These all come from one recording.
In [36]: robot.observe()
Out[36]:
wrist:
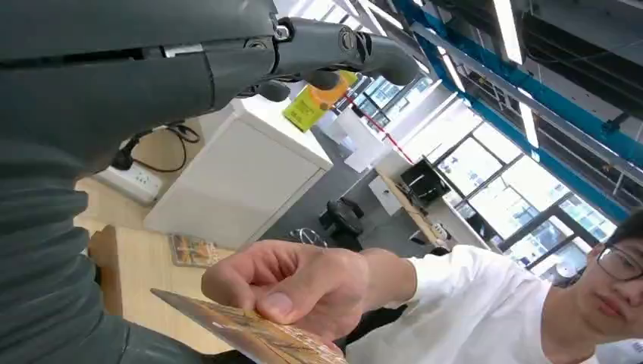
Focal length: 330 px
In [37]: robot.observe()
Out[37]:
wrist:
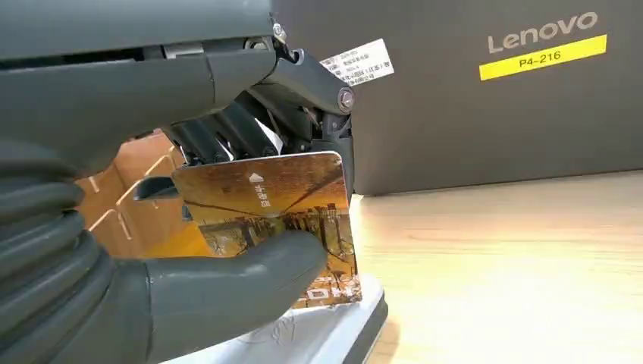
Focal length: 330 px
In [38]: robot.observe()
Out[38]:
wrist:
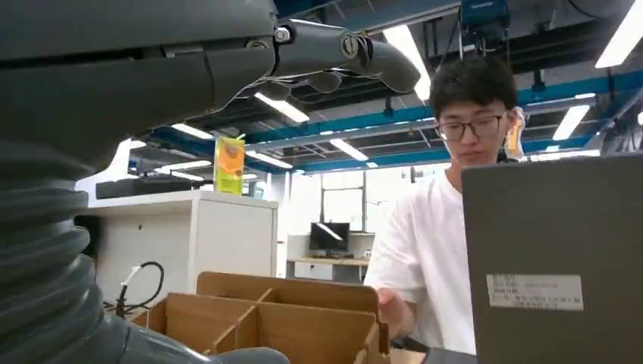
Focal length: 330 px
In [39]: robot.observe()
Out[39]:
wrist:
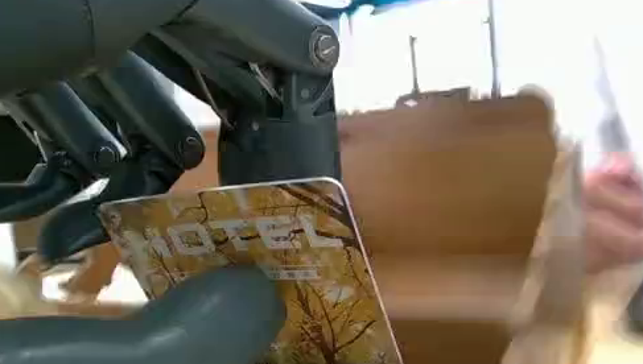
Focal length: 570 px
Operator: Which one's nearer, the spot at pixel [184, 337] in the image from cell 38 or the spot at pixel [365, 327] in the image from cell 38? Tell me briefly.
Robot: the spot at pixel [365, 327] in the image from cell 38
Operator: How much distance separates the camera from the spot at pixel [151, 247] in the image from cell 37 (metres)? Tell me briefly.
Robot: Close to 0.204 meters.
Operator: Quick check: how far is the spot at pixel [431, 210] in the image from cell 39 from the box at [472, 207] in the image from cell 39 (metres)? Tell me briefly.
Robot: Roughly 0.016 meters in a straight line.
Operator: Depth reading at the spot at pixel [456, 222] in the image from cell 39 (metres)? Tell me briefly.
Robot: About 0.220 meters from the camera.
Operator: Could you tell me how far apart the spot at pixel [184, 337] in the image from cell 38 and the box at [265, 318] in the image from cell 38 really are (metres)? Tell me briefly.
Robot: Just about 0.082 meters.
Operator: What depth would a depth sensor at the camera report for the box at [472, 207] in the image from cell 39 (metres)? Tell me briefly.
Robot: Roughly 0.216 meters.
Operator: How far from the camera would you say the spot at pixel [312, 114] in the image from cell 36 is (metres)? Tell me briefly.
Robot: Estimated at 0.525 meters.
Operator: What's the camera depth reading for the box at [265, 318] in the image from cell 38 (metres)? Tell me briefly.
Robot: Looks like 0.264 meters.
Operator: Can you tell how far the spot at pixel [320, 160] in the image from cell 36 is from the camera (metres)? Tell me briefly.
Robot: It's 0.522 meters away.
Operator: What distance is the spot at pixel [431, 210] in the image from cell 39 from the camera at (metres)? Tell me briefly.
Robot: Depth: 0.223 meters.
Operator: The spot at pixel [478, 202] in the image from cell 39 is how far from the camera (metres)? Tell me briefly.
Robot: Looks like 0.214 meters.
